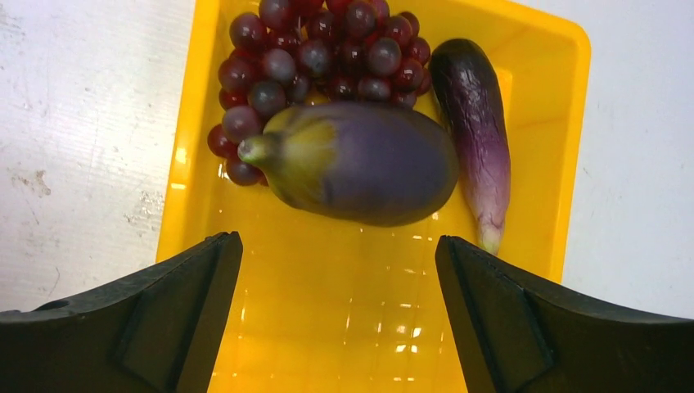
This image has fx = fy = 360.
Find the true width of the fat eggplant at (368,164). Report lengths in cm. Roughly is fine.
=> 6 centimeters
How far are the fat eggplant at (368,164) and the yellow tray at (327,319) from each other? Report lengths in cm. Roughly is fine.
=> 15 centimeters
How far from the camera would you say the slim eggplant at (475,115) is? Report lengths in cm. Roughly is fine.
=> 24 centimeters
The fat eggplant at (368,164) or the grapes, which one's closer?
=> The fat eggplant
what's the real distance the grapes at (320,49) to the slim eggplant at (475,115)
Report lengths in cm. Roughly is fine.
=> 11 centimeters
